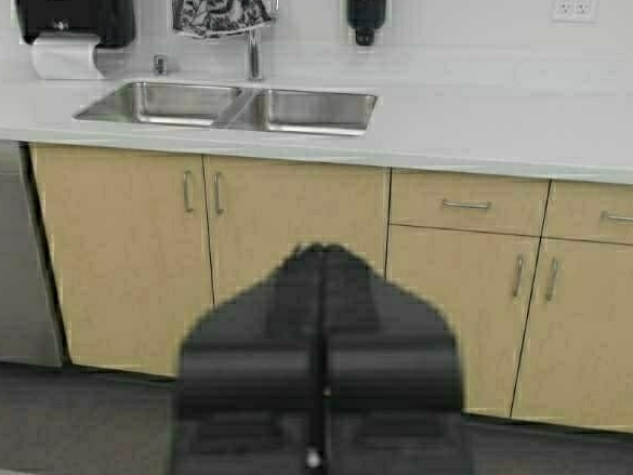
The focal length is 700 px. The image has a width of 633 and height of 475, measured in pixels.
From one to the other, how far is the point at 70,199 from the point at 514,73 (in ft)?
3.891

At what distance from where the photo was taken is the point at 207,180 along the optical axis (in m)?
1.579

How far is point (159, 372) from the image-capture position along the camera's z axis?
1.879 m

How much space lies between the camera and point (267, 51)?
6.413 feet

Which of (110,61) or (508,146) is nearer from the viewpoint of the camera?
(508,146)

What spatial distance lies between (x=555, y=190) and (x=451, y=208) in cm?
21.8

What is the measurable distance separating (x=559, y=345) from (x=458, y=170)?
49.9cm

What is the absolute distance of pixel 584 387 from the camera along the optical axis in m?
1.617

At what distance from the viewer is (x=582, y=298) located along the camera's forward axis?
151.5 cm

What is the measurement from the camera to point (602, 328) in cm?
153.8

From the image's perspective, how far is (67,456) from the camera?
69.98 inches

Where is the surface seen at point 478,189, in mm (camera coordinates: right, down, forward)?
(341, -100, 1452)

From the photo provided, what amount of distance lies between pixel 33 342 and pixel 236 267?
651 mm

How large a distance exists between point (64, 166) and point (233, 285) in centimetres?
47.9

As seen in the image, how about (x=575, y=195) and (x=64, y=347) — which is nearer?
(x=575, y=195)

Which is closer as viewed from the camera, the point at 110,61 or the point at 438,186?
the point at 438,186

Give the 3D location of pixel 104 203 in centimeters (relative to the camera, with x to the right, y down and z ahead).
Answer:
(-50.1, -8.0, 167.2)

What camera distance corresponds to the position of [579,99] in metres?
1.779

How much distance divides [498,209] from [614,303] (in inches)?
13.42

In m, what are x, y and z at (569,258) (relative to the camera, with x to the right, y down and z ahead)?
(0.546, 0.045, 1.480)

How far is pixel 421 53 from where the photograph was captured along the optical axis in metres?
1.877
